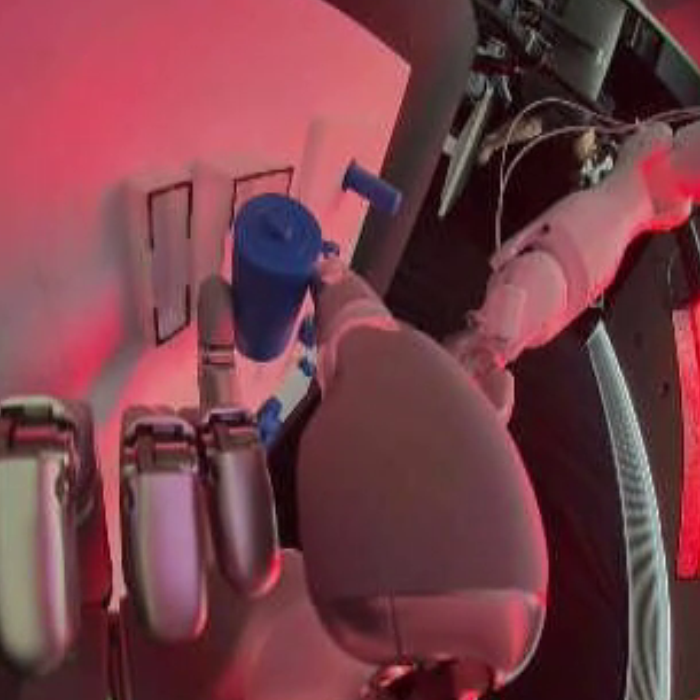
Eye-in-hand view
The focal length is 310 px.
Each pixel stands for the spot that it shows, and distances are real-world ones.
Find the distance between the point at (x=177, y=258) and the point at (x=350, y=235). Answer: ~22.1 cm
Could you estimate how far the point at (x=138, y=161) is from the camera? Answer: 7.9 cm.
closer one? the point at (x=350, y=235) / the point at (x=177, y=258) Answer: The nearer one is the point at (x=177, y=258).
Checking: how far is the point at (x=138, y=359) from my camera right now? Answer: Its depth is about 11.8 cm.
